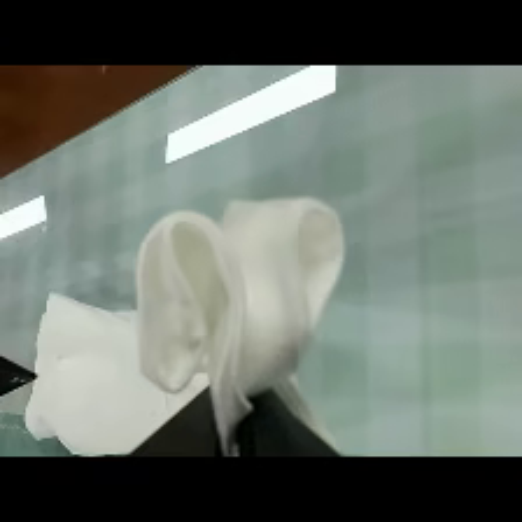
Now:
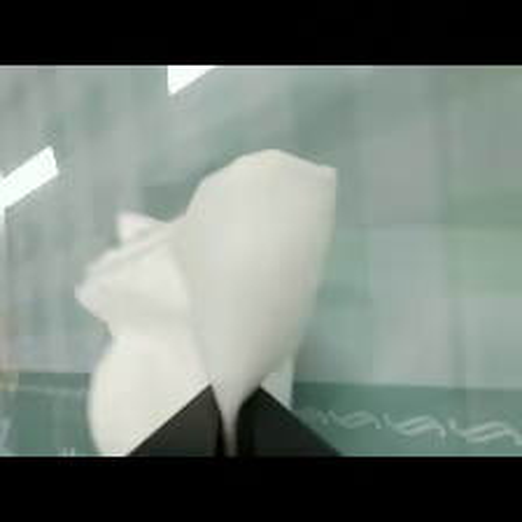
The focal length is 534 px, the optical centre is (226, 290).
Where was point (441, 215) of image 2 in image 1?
[421, 350]
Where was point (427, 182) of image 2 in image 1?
[413, 327]
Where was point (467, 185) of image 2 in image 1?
[439, 334]
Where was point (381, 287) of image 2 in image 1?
[376, 393]
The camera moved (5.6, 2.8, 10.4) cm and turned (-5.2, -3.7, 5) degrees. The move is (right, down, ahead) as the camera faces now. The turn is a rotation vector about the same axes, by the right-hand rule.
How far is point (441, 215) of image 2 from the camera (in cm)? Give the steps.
Same point in image 1: (421, 350)
Lens distortion: small
Without the rotation = (421, 350) rotated by (5.2, 3.7, -5) degrees = (463, 283)
Shift in y = 283 − 215 = 68 px
Pixels from centre = 283 − 290 = -7 px
Depth = (focal length × move down − pixels from centre × move ahead) / shift = (534 × 2.8 − (-7) × 10.4) / 68 = (1495.2 − (-72.8)) / 68 = 1568 / 68 = 23.1 cm
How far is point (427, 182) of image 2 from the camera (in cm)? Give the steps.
Same point in image 1: (413, 327)
Lens distortion: small
Without the rotation = (413, 327) rotated by (5.2, 3.7, -5) degrees = (453, 260)
Shift in y = 260 − 182 = 78 px
Pixels from centre = 260 − 290 = -30 px
Depth = (focal length × move down − pixels from centre × move ahead) / shift = (534 × 2.8 − (-30) × 10.4) / 78 = (1495.2 − (-312)) / 78 = 1807.2 / 78 = 23.2 cm
